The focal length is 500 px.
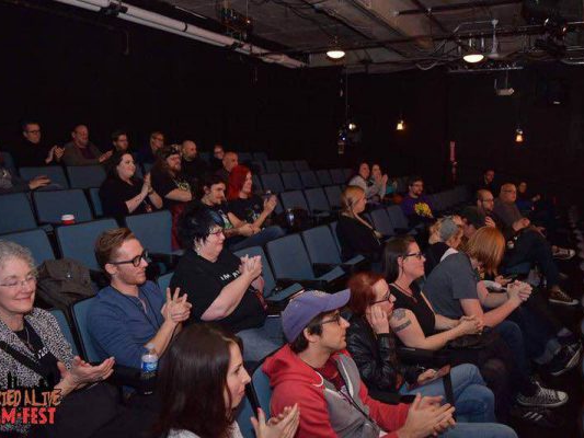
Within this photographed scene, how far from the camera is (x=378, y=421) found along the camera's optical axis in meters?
2.09

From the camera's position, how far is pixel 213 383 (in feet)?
4.43

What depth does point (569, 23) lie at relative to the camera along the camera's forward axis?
660 centimetres

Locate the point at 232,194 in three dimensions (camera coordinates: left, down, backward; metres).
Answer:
(0.61, -0.25, -5.18)

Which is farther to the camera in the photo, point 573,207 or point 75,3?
point 573,207

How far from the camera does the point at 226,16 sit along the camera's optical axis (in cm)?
582

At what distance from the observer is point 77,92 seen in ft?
21.8

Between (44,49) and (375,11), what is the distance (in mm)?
4326

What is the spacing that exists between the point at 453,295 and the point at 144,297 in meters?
1.86

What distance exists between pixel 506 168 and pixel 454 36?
15.7 ft

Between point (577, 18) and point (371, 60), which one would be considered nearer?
point (577, 18)

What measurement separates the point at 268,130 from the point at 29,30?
570cm

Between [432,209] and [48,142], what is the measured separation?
546cm

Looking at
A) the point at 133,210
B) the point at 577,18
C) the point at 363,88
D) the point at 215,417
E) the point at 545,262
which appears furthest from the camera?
the point at 363,88

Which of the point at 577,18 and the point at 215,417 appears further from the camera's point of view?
the point at 577,18

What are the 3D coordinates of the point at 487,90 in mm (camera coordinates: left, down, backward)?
(-4492, -2965, -11526)

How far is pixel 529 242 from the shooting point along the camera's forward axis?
520 cm

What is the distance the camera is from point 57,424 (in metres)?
1.75

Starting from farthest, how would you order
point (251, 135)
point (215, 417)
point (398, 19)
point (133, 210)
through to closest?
point (251, 135)
point (398, 19)
point (133, 210)
point (215, 417)

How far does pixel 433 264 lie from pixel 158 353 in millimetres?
2368

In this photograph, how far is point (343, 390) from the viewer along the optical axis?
196cm

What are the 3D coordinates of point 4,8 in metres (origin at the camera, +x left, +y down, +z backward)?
(3.22, -2.37, -5.67)

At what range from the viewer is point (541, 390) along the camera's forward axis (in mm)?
3275
